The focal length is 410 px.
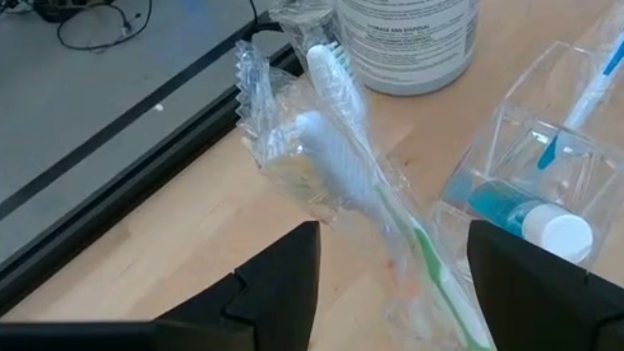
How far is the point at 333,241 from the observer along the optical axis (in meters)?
0.273

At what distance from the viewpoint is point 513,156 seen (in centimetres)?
27.4

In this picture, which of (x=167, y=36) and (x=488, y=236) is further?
(x=167, y=36)

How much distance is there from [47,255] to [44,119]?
1708 mm

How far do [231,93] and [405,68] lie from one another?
138 millimetres

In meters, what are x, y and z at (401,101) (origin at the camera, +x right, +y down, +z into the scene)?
(0.071, -0.058, 0.319)

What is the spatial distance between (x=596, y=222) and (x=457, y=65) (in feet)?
0.473

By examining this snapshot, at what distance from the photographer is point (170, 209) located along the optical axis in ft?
1.034

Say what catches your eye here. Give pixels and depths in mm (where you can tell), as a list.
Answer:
- white tub (405,5): 247 mm
- wrapped green-handled toothbrush (370,204)
- clear plastic cup (560,132)

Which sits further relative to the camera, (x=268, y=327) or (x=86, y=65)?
(x=86, y=65)

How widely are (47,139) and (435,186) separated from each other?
5.799 feet

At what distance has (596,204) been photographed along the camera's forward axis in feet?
0.798

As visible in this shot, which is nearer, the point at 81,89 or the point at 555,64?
the point at 555,64

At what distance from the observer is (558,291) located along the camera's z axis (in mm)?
65

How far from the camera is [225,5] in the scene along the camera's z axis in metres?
1.887

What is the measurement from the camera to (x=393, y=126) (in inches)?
12.14

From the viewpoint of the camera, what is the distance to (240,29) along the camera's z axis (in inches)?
69.61

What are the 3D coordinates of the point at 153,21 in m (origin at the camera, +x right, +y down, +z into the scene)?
(-0.714, -0.704, 1.931)
